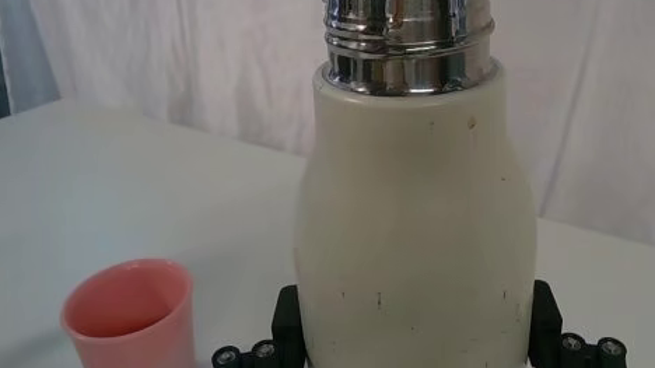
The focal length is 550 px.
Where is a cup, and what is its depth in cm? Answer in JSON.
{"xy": [126, 319], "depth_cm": 33.3}
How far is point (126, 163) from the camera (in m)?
0.64
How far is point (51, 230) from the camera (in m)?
0.52
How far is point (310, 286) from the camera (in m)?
0.14
